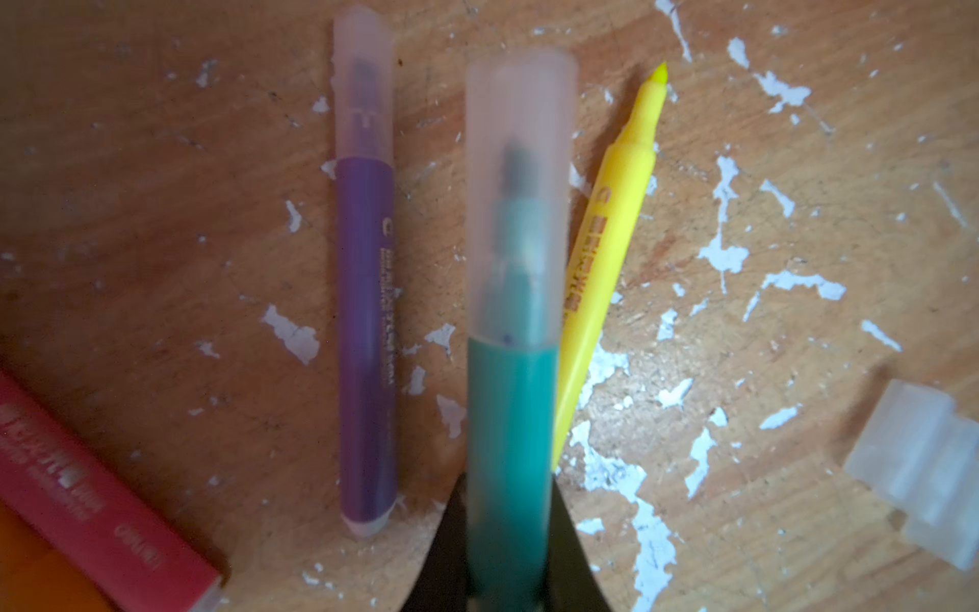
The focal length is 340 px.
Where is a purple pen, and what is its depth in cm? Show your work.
Pixel: (362, 34)
Endpoints: (338, 271), (392, 271)
Size in pixels = 392 - 338 = 54 px
Physical size ≈ 1.4 cm
Depth = focal length · physical size / size in pixels = 340 · 1.4 / 54 = 8.8 cm
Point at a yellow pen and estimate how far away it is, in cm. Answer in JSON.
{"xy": [613, 209], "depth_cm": 10.1}
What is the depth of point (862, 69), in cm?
11.9
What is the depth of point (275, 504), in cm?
10.7
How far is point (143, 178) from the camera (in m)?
0.099
